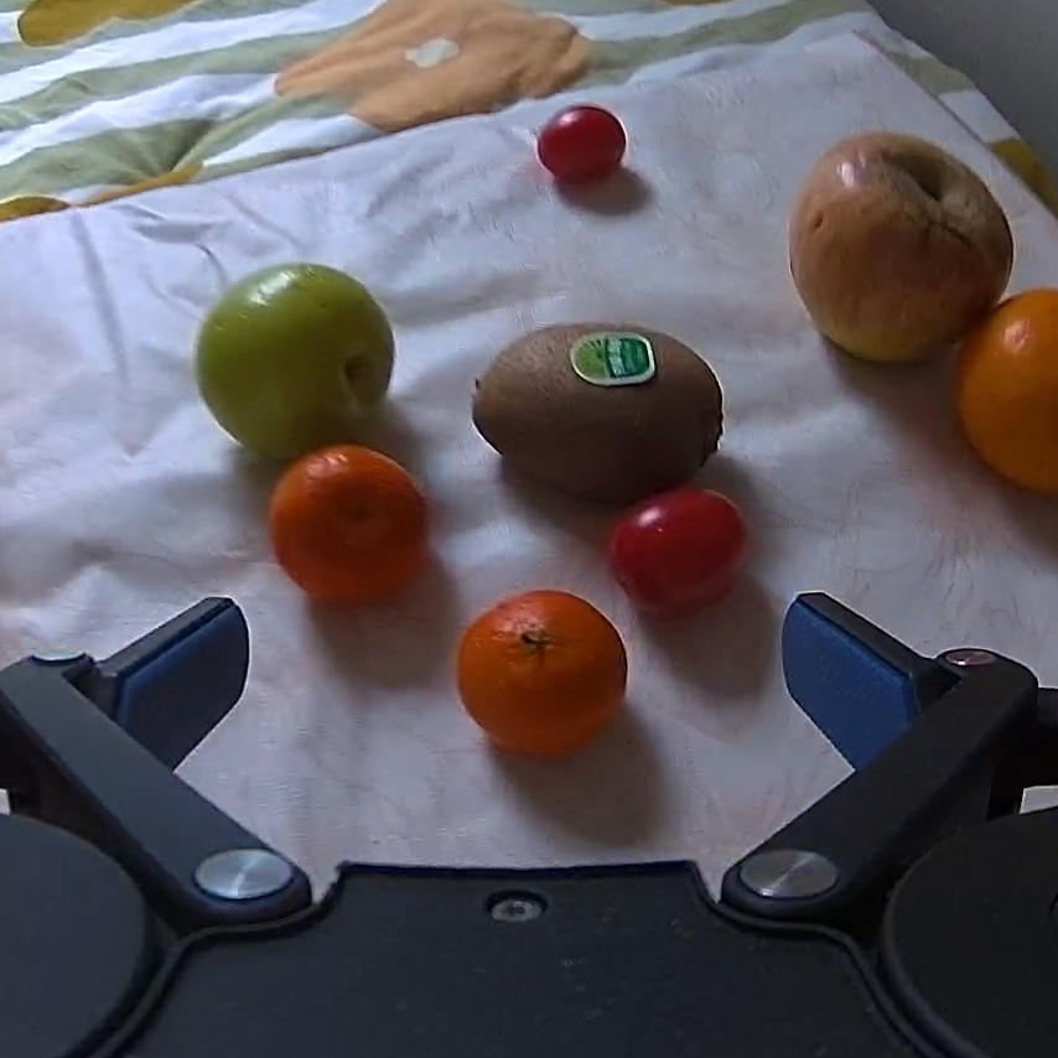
Sweeping a sheet leftward across the whole view, which ends up covered last: the small tangerine @ (540, 668) or the brown apple? Answer in JSON.
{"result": "the small tangerine"}
When carrying the brown apple past obstacles, does the arm need more clearance than with the red tomato @ (675, 548)? Answer in JSON.
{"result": "yes"}
If someone pokes the left side of the brown apple from the camera's perspective, does it slide closer or farther with respect to the kiwi? Answer in JSON.
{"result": "farther"}
Working up from the photo's lower edge, would the small tangerine @ (540, 668) be met sooner than the brown apple? Answer in JSON.
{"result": "yes"}
